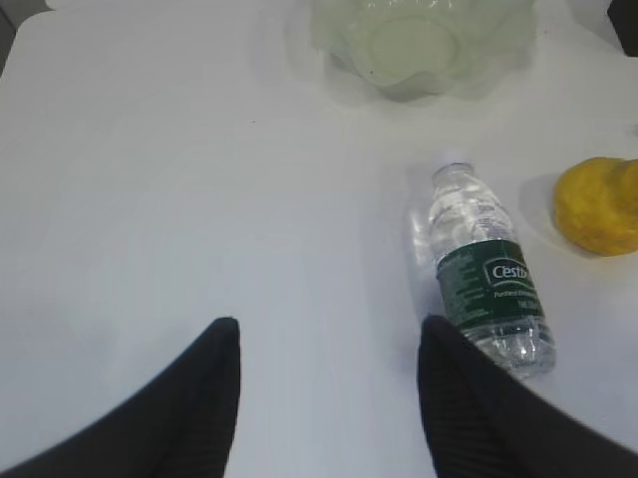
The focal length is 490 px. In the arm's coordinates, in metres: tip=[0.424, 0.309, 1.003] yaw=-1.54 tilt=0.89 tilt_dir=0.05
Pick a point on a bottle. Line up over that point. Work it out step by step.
Bottle: pixel (488, 284)
Going straight down, the gripper lands at: (330, 451)
Gap right in the picture ≈ 0.103 m
Gap up in the picture ≈ 0.094 m
Picture right, in the arm's axes = (cos(yaw), sin(yaw)) = (cos(-1.54), sin(-1.54)) = (0.031, -1.000)
Picture up, in the arm's axes = (-sin(yaw), cos(yaw)) = (1.000, 0.031)
Move = gap right × picture right + gap up × picture up = 0.103 × (0.031, -1.000) + 0.094 × (1.000, 0.031) = (0.097, -0.100) m
Target = tip + move = (0.424, 0.309) + (0.097, -0.100) = (0.521, 0.209) m
Distance to move = √(0.097² + (-0.100)²) = 0.139 m
Lined up before the move (within 0.02 m)? 0.139 ≥ 0.02, so no
